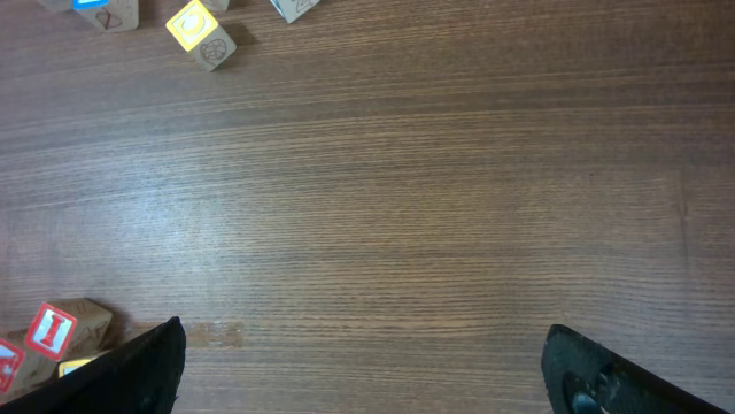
Query: Lateral offset, tool tip to the baseball block at pixel x=195, y=28?
Result: 0.119 m left
Query: How far forward along the gripper's pointing direction does the baseball block at pixel x=195, y=28 sit relative to the gripper's fingertips?
Result: ~0.214 m
Query: The baseball block at pixel x=195, y=28 - up or down from the tool axis in the wrist image?
Result: up
